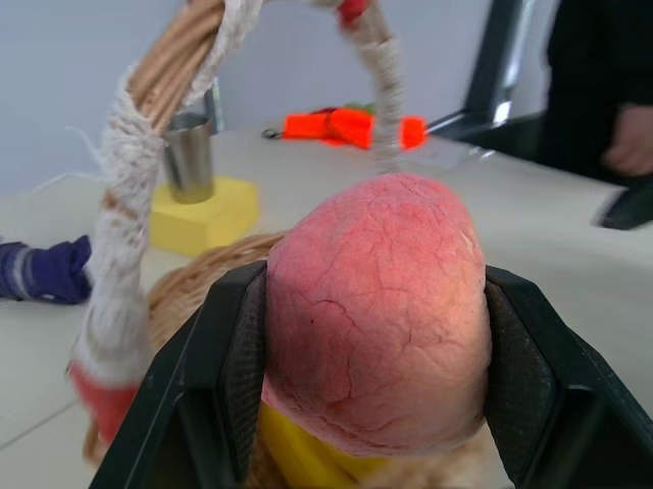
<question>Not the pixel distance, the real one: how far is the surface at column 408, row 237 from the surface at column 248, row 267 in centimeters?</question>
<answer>3.8</answer>
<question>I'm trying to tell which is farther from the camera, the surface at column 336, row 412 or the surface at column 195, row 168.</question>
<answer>surface at column 195, row 168</answer>
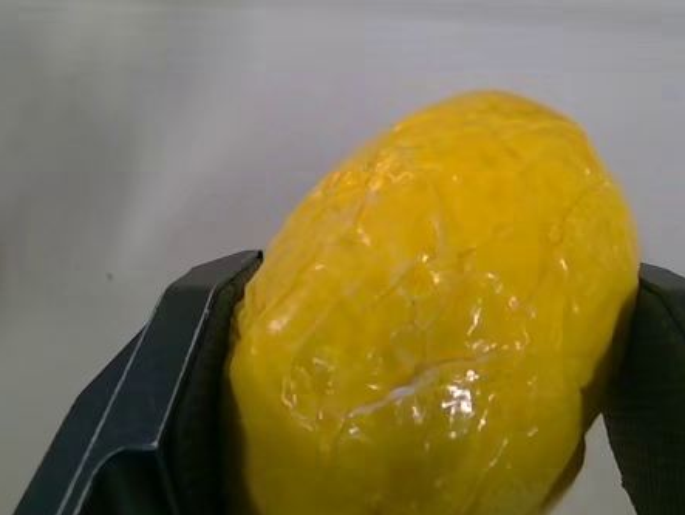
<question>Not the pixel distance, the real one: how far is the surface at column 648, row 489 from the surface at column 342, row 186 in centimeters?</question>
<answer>5.2</answer>
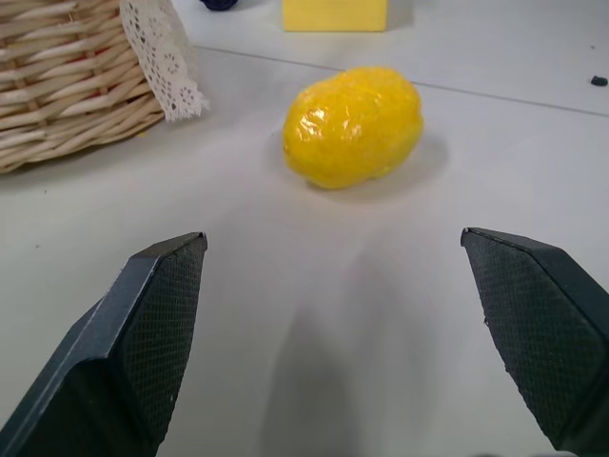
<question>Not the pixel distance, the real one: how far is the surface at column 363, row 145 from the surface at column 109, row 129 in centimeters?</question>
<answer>14.4</answer>
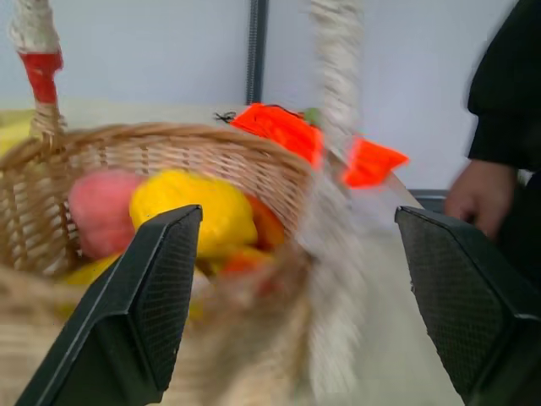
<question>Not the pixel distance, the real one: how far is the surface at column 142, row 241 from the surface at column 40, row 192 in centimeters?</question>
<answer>19.4</answer>
